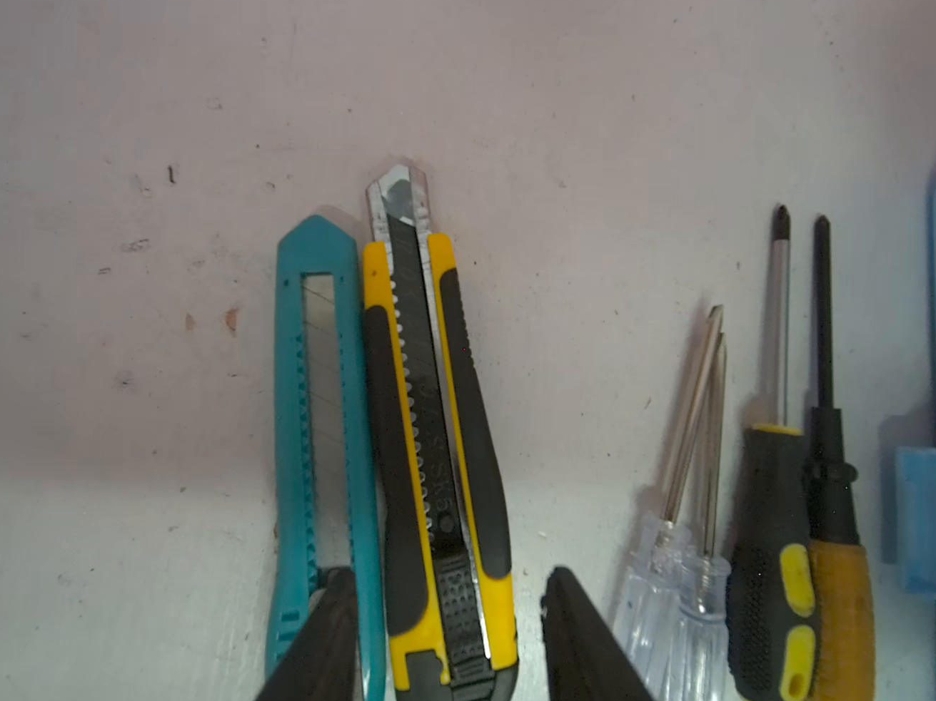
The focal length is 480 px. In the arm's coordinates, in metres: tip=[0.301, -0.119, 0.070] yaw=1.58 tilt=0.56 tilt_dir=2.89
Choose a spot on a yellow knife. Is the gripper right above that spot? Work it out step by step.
Yellow knife: at (440, 464)
Spot straight below the gripper: (416, 528)
Error right in the picture: about 0.007 m
Error up in the picture: about 0.017 m
Picture right, in the arm's axes = (cos(yaw), sin(yaw)) = (cos(1.58), sin(1.58)) = (-0.009, 1.000)
Picture up, in the arm's axes = (-sin(yaw), cos(yaw)) = (-1.000, -0.009)
Move = error right * picture right + error up * picture up = 0.007 * (-0.009, 1.000) + 0.017 * (-1.000, -0.009) = (-0.017, 0.007) m
Target = tip + move = (0.301, -0.119) + (-0.017, 0.007) = (0.284, -0.112) m
Length of the move = sqrt((-0.017)^2 + 0.007^2) = 0.018 m
Lined up (within 0.02 m)? 0.018 < 0.02, so yes
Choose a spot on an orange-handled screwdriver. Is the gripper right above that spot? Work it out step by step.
Orange-handled screwdriver: at (836, 614)
Spot straight below the gripper: (416, 528)
Error right in the picture: about 0.135 m
Error up in the picture: about -0.031 m
Picture right, in the arm's axes = (cos(yaw), sin(yaw)) = (cos(1.58), sin(1.58)) = (-0.009, 1.000)
Picture up, in the arm's axes = (-sin(yaw), cos(yaw)) = (-1.000, -0.009)
Move = error right * picture right + error up * picture up = 0.135 * (-0.009, 1.000) + (-0.031) * (-1.000, -0.009) = (0.030, 0.135) m
Target = tip + move = (0.301, -0.119) + (0.030, 0.135) = (0.331, 0.016) m
Length of the move = sqrt(0.030^2 + 0.135^2) = 0.138 m
Lined up (within 0.02 m)? 0.138 >= 0.02, so no
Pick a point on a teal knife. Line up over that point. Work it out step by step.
Teal knife: at (325, 391)
Spot straight below the gripper: (416, 528)
Error right in the picture: about -0.027 m
Error up in the picture: about 0.037 m
Picture right, in the arm's axes = (cos(yaw), sin(yaw)) = (cos(1.58), sin(1.58)) = (-0.009, 1.000)
Picture up, in the arm's axes = (-sin(yaw), cos(yaw)) = (-1.000, -0.009)
Move = error right * picture right + error up * picture up = -0.027 * (-0.009, 1.000) + 0.037 * (-1.000, -0.009) = (-0.037, -0.027) m
Target = tip + move = (0.301, -0.119) + (-0.037, -0.027) = (0.264, -0.146) m
Length of the move = sqrt((-0.037)^2 + (-0.027)^2) = 0.046 m
Lined up before the move (within 0.02 m)? 0.046 >= 0.02, so no
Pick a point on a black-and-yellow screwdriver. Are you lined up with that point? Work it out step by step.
Black-and-yellow screwdriver: at (770, 577)
Spot straight below the gripper: (416, 528)
Error right in the picture: about 0.111 m
Error up in the picture: about -0.019 m
Picture right, in the arm's axes = (cos(yaw), sin(yaw)) = (cos(1.58), sin(1.58)) = (-0.009, 1.000)
Picture up, in the arm's axes = (-sin(yaw), cos(yaw)) = (-1.000, -0.009)
Move = error right * picture right + error up * picture up = 0.111 * (-0.009, 1.000) + (-0.019) * (-1.000, -0.009) = (0.018, 0.111) m
Target = tip + move = (0.301, -0.119) + (0.018, 0.111) = (0.319, -0.008) m
Length of the move = sqrt(0.018^2 + 0.111^2) = 0.112 m
Lined up (within 0.02 m)? 0.112 >= 0.02, so no
